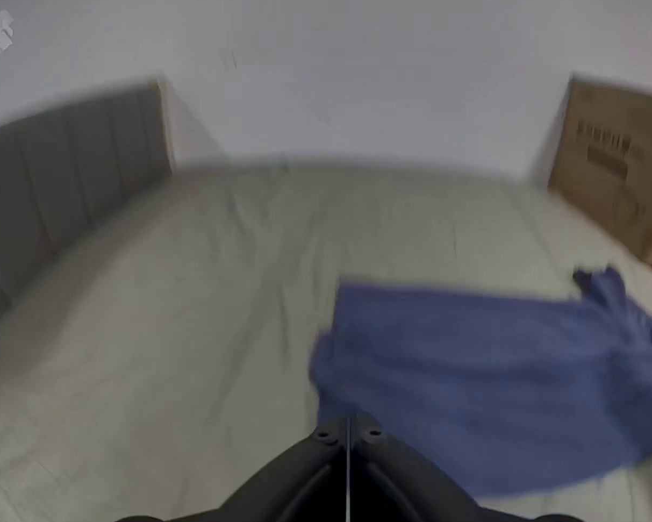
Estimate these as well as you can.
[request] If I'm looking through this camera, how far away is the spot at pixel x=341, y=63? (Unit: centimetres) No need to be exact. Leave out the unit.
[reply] 89
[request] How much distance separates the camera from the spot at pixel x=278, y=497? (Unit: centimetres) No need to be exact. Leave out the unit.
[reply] 6
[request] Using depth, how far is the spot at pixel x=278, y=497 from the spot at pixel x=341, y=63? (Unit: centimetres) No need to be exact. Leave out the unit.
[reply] 110
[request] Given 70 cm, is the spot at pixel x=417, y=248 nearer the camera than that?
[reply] yes
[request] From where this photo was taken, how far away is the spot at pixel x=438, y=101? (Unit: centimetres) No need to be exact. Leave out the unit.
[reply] 93
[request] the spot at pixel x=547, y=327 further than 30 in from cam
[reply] no
